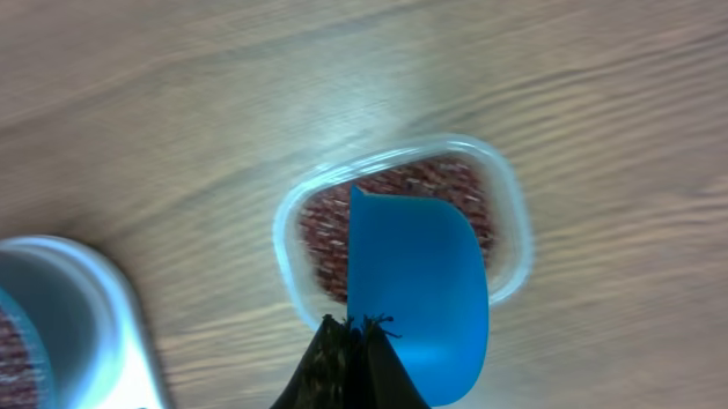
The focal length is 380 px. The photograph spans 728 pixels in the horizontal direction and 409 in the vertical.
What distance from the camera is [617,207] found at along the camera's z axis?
30.8 cm

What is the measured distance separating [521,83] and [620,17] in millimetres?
92

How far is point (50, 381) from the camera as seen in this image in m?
0.222

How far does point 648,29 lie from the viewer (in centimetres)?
29.6

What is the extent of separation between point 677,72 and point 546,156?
0.397 ft

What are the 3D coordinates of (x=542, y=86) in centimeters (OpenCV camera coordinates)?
(14.3, -9.5, 30.1)

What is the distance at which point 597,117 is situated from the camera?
302 millimetres

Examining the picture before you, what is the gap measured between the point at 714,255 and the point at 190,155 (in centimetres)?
44.2

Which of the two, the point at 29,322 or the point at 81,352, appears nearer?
the point at 29,322

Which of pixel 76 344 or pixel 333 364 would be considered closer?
pixel 333 364

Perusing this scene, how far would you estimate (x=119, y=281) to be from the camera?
307 millimetres

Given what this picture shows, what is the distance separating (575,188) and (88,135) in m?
0.408

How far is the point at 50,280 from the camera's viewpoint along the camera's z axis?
25.6 cm

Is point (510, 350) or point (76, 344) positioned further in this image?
point (510, 350)

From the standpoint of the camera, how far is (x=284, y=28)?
0.301m

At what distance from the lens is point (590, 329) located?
31.6 cm

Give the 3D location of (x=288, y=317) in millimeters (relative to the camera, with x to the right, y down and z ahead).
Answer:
(-64, 97, 321)
